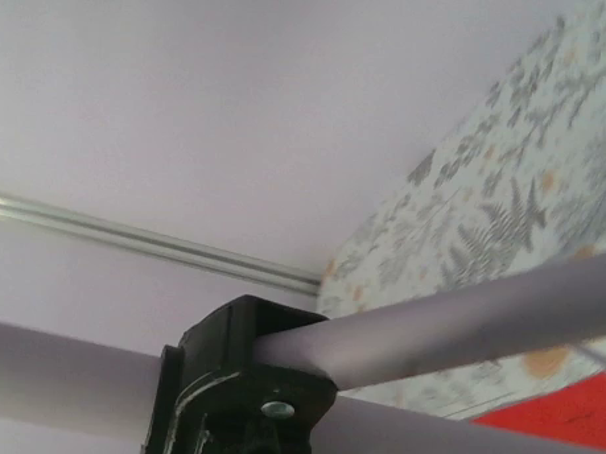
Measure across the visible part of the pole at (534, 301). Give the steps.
Physical size ≈ 1.2 cm
Edges: (528, 273), (546, 347)
Size in the image = √((546 - 528)² + (347 - 273)²) = 76 px
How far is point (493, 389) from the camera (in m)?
0.411
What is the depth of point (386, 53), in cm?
49.7
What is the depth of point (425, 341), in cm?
9.3
